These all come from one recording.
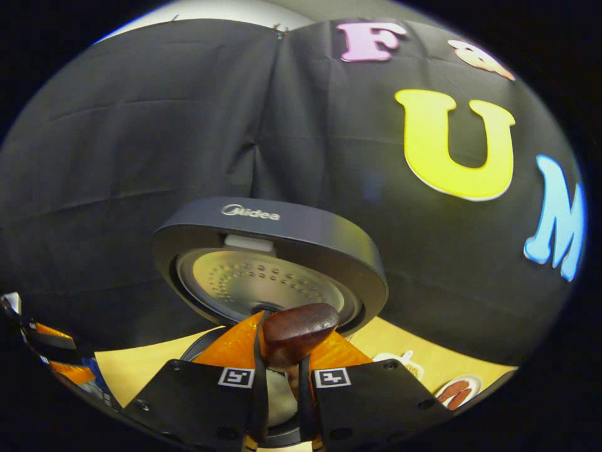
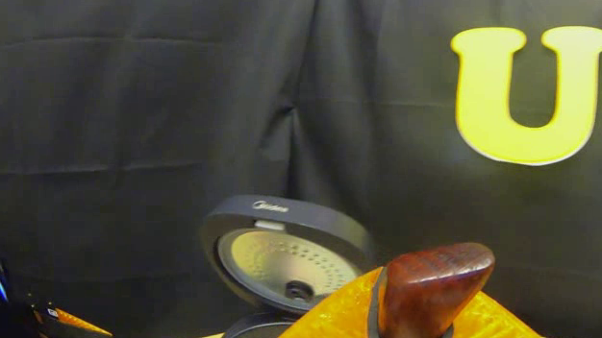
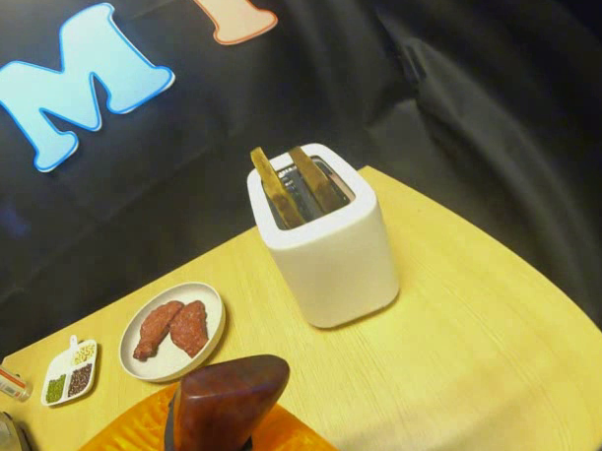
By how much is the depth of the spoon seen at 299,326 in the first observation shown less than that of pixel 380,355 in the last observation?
24.0 centimetres
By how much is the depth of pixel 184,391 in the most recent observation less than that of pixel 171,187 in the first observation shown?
58.6 centimetres
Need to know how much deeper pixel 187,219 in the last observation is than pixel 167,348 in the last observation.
approx. 23.3 centimetres
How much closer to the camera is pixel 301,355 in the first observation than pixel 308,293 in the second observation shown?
44.7 centimetres
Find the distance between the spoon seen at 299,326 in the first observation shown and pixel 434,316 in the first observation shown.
approx. 64.8 centimetres
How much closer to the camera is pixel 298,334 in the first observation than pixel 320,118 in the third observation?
65.2 centimetres
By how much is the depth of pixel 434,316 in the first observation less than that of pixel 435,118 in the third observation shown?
23.0 centimetres
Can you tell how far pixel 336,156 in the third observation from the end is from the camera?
approx. 64.9 centimetres
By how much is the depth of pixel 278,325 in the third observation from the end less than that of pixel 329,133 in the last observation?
67.1 centimetres
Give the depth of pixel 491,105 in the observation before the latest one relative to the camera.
approx. 58.0 centimetres
